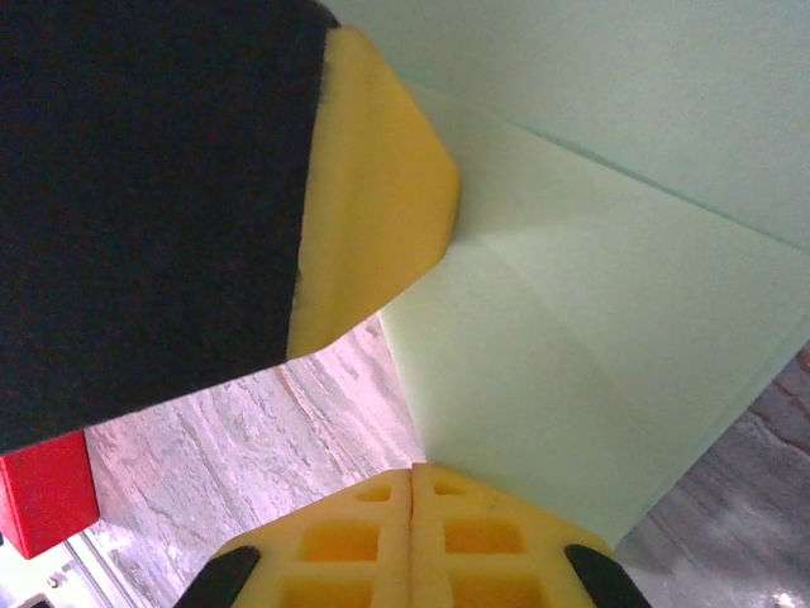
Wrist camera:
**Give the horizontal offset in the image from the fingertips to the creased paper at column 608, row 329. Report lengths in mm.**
It's 30 mm right.

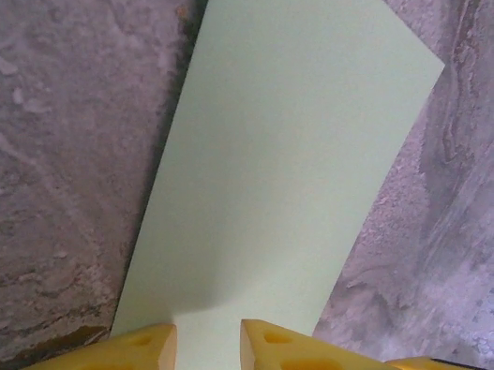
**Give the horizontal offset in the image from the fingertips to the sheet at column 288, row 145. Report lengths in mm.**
It's 20 mm right.

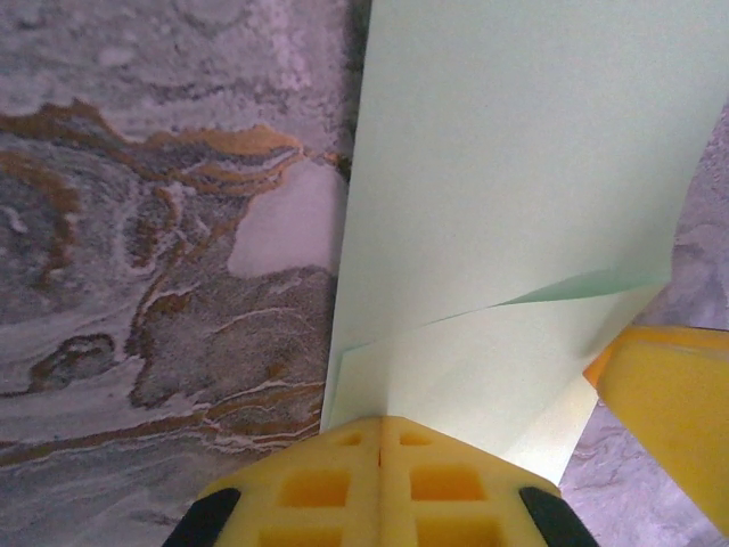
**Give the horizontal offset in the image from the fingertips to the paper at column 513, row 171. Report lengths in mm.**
It's 24 mm right.

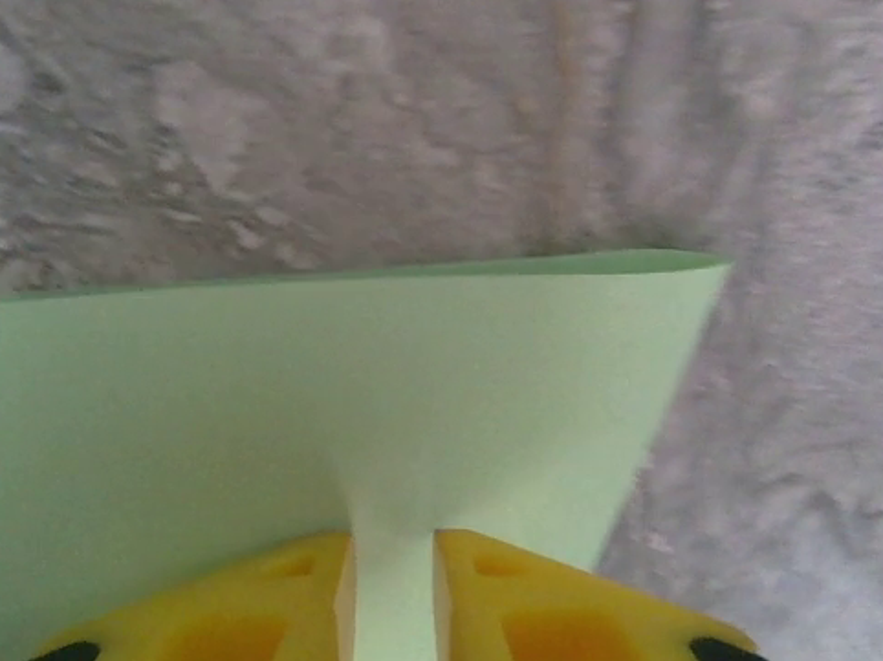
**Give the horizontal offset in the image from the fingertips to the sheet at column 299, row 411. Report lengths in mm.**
It's 10 mm left.

